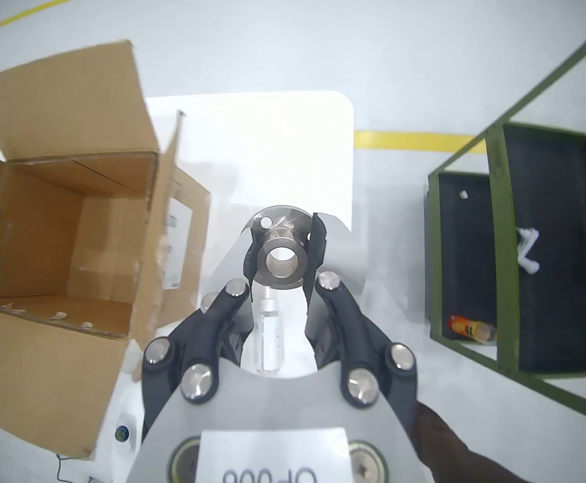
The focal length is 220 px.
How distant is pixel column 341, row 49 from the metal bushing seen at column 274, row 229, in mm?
roughly 1494 mm
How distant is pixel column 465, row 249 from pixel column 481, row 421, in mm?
roughly 731 mm
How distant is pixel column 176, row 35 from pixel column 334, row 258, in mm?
roughly 1856 mm
